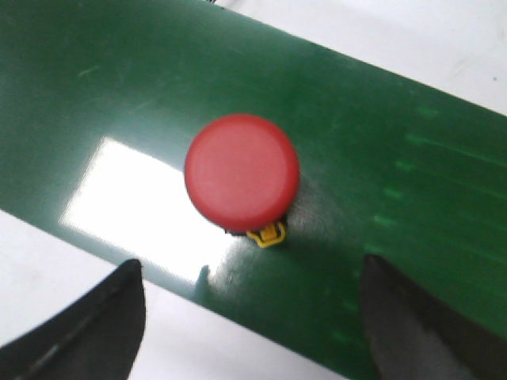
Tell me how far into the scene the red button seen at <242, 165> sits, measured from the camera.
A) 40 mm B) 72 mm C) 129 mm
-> C)
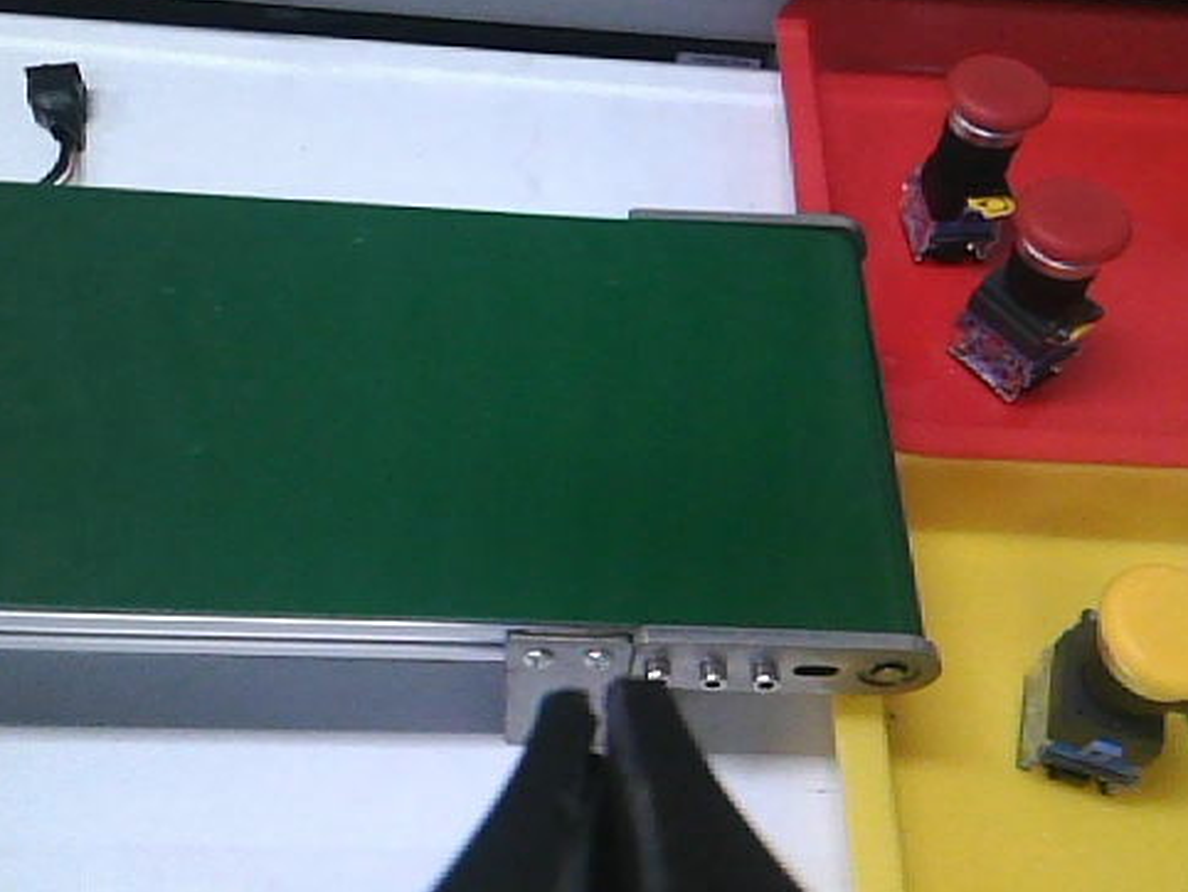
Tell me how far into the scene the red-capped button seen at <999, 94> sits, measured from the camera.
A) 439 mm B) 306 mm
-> A)
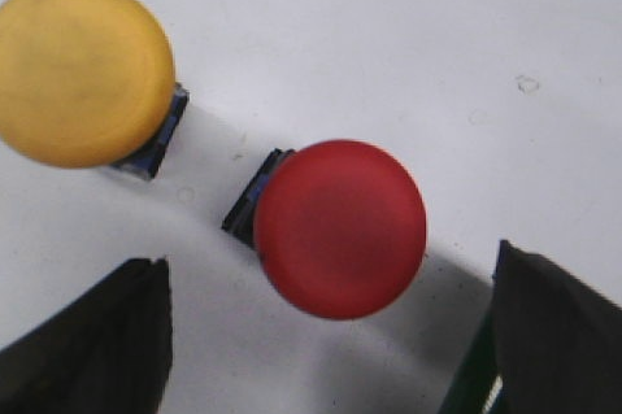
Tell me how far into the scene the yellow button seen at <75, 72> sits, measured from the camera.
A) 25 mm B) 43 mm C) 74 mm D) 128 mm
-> D)
